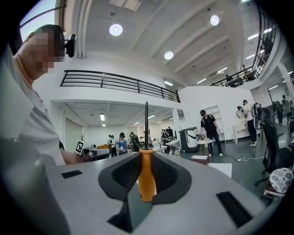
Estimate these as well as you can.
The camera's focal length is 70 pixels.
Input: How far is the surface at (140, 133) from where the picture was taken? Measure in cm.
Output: 683.4cm.
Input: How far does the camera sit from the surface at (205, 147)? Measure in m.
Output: 2.486m.
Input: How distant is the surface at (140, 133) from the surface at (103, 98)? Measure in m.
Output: 5.433m.
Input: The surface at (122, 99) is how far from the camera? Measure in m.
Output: 2.215m.
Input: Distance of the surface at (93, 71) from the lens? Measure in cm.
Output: 195.0cm.
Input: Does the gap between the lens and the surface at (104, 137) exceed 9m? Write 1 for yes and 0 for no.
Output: 0
